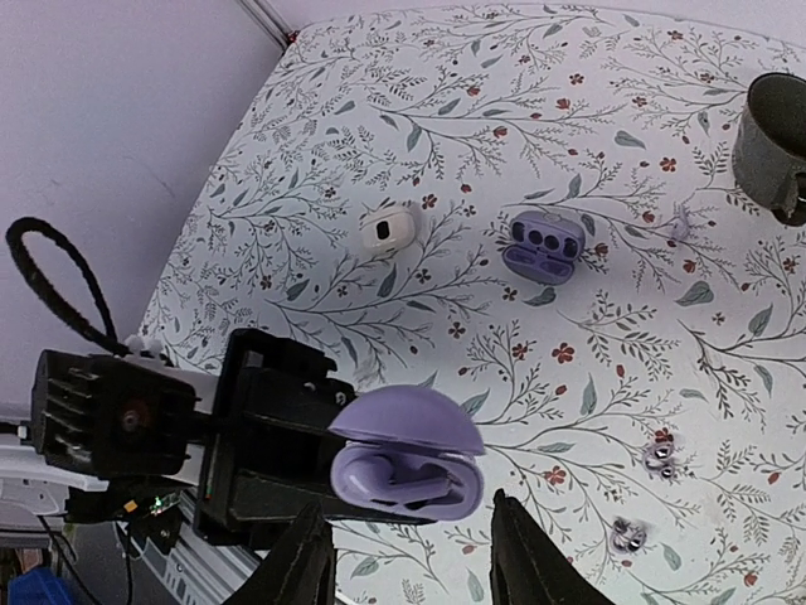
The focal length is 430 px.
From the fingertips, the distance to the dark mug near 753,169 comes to 359 mm.
